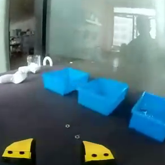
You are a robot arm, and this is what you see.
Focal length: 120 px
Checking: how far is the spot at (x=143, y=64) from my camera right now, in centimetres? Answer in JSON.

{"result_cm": 52.4}

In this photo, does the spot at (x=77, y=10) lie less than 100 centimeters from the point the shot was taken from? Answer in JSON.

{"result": true}

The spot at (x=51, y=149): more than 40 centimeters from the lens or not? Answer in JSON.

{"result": false}

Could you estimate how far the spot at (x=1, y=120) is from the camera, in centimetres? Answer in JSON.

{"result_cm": 23.4}

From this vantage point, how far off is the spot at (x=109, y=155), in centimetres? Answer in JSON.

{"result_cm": 7.9}

